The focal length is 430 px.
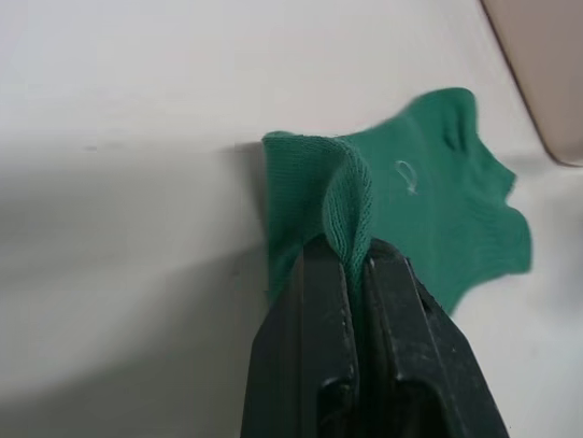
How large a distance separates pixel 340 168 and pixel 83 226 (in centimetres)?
6.2

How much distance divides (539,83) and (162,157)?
1.121 feet

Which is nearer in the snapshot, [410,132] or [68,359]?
[68,359]

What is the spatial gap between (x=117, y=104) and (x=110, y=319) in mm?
58

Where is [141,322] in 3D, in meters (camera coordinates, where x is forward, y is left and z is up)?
(0.099, 0.035, -0.024)

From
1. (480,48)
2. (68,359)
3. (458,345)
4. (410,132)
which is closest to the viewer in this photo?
(458,345)

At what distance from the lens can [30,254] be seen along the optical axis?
92 millimetres

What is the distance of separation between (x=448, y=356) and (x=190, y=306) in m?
0.07

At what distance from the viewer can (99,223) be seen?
10.3cm

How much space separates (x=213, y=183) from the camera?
12.5 centimetres

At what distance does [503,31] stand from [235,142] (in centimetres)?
33.0

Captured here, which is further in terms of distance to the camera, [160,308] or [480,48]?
[480,48]

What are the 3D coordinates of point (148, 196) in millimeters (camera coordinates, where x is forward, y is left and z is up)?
(112, 37, 6)

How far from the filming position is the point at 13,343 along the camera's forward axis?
0.281 feet

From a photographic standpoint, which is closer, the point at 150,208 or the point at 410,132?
the point at 150,208

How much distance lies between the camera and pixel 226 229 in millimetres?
121

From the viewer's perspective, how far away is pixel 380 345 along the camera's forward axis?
61 millimetres

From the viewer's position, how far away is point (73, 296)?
9.4cm

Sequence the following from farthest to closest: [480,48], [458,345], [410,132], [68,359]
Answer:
[480,48], [410,132], [68,359], [458,345]

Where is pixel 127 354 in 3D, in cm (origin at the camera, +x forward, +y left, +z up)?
(9.5, 3.6, -3.0)

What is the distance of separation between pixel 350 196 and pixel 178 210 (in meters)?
0.05

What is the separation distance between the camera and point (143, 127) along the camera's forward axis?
0.389 ft

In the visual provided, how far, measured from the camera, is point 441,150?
0.704ft
